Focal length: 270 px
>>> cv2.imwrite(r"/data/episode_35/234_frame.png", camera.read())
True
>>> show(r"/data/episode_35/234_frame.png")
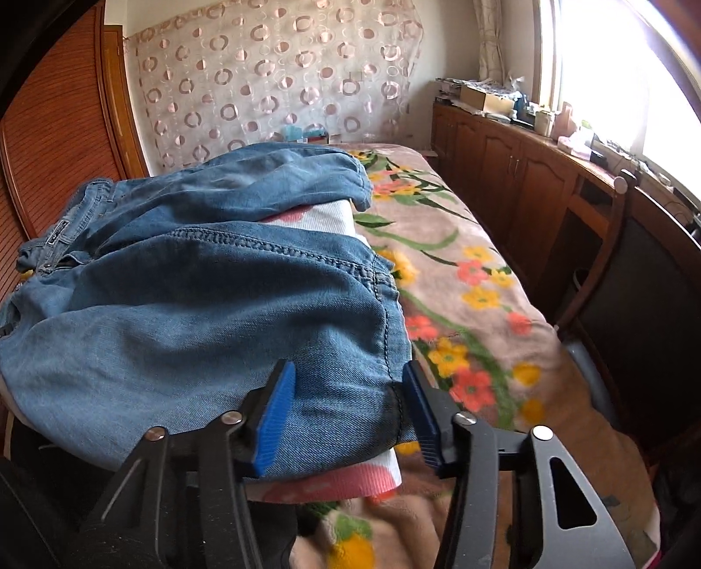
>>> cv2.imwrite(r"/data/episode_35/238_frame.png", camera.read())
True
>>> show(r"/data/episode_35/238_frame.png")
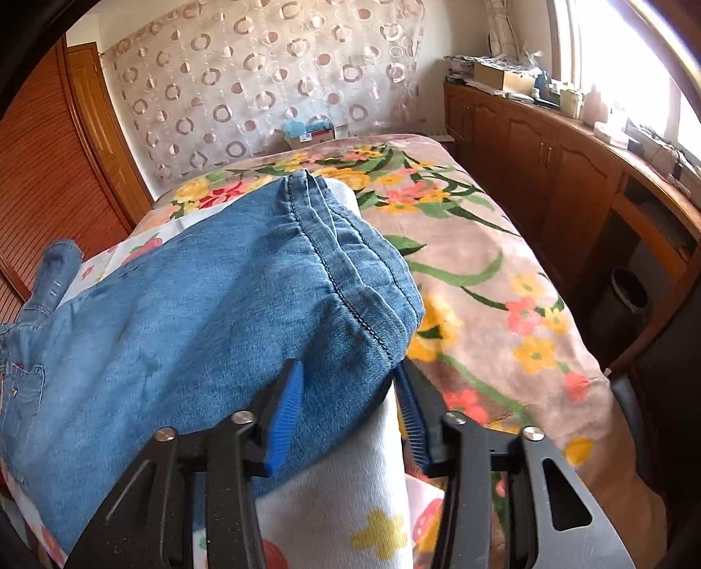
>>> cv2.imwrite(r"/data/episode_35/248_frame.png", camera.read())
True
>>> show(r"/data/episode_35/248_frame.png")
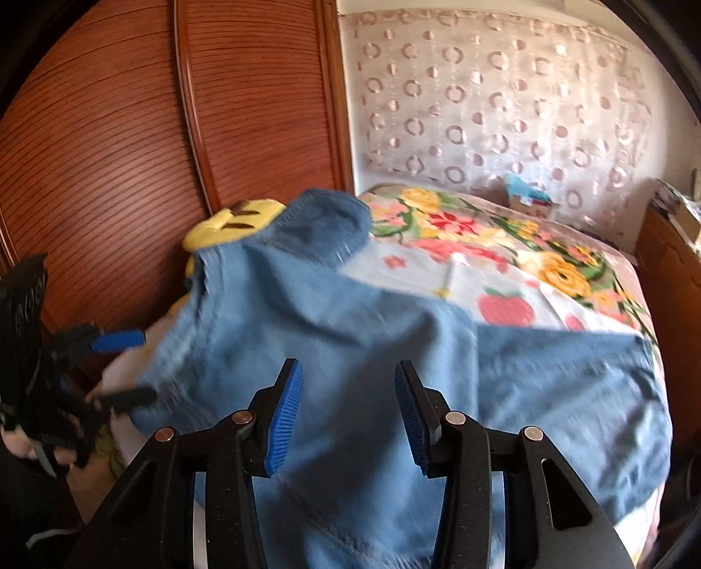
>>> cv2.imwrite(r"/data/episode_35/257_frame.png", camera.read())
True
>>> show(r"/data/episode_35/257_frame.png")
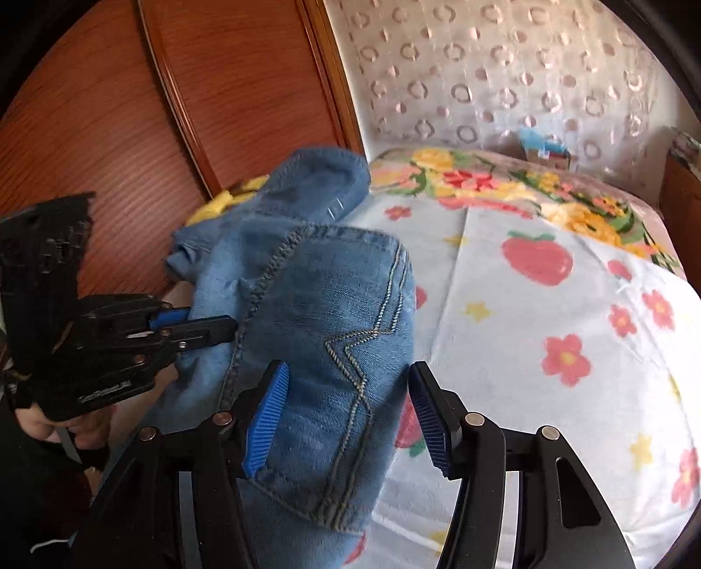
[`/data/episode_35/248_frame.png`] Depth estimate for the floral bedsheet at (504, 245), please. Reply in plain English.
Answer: Looking through the camera, the floral bedsheet at (504, 245) is about 947 mm away.
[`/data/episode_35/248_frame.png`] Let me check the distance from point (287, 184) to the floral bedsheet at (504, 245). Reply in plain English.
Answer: From point (287, 184) to the floral bedsheet at (504, 245) it is 909 mm.
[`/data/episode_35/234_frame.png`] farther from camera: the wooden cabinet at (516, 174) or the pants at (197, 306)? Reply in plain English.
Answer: Of the pair the wooden cabinet at (516, 174) and the pants at (197, 306), the one farther out is the wooden cabinet.
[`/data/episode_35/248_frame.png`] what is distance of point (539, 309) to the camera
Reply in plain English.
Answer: The distance from the camera to point (539, 309) comes out to 308 mm.
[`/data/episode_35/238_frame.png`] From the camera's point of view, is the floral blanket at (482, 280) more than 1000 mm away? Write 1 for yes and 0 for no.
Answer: 0
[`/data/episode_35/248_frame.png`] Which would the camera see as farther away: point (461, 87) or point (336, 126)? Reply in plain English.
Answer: Between point (461, 87) and point (336, 126), the greater distance from the camera belongs to point (461, 87).
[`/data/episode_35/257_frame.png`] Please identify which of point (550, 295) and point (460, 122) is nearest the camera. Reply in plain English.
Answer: Out of point (550, 295) and point (460, 122), closest to the camera is point (550, 295).
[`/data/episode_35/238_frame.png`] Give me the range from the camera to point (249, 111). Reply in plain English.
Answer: The range from the camera to point (249, 111) is 1495 mm.
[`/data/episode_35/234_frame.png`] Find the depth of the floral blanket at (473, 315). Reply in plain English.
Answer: The distance from the camera to the floral blanket at (473, 315) is 413 mm.
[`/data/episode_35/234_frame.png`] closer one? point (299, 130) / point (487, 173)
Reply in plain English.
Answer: Point (299, 130) and point (487, 173) differ in depth, and the closer of them is point (487, 173).
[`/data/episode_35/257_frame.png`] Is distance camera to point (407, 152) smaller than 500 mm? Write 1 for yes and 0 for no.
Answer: 0
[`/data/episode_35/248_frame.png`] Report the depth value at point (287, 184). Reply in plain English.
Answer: From where the picture was taken, point (287, 184) is about 1051 mm away.
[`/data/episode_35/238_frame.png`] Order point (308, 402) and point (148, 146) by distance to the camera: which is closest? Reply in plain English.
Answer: Depth-wise, of point (308, 402) and point (148, 146), the nearer is point (308, 402).
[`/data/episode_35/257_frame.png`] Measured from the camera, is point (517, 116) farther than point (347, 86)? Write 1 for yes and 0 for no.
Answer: 0
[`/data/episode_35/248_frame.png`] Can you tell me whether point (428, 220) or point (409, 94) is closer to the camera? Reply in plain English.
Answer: Depth-wise, of point (428, 220) and point (409, 94), the nearer is point (428, 220).
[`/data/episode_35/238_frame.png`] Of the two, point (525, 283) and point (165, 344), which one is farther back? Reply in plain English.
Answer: Of point (525, 283) and point (165, 344), the one farther from the camera is point (525, 283).
